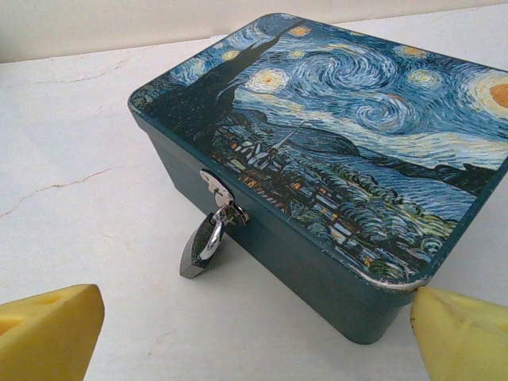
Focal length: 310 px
[request] Which way in the image should the gripper move, vertically, to close in on the lid near [371, 138]? Reply with up or down.
[reply] Up
[request] Image-space vertical direction needed to move the small dark grey padlock near [203, 242] onto the lid near [371, 138]: up or down?
[reply] Up
[request] Moving the lid near [371, 138] toward the small dark grey padlock near [203, 242]: is that a move to the left or to the right in this view?
[reply] Left
